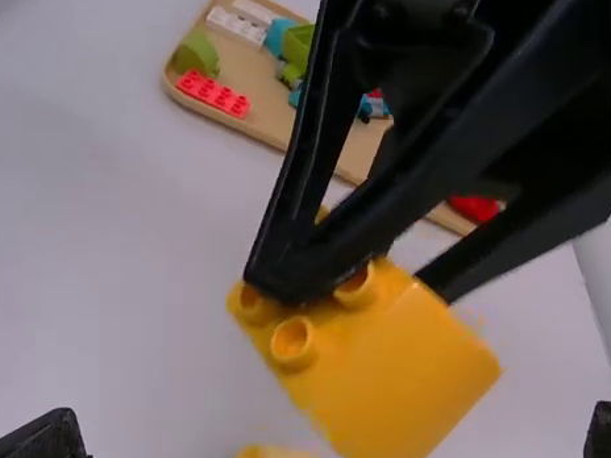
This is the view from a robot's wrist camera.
1. Give me the range from the camera to the spot at (410, 399).
0.088 meters.
2. Does the spot at (107, 315) lie farther from the camera than the spot at (177, 132)?
No.
3. the spot at (177, 438) or the spot at (565, 44) nearer to camera
The spot at (565, 44).
4. Straight-line distance, the spot at (457, 54) to the spot at (565, 44)?
0.023 meters.
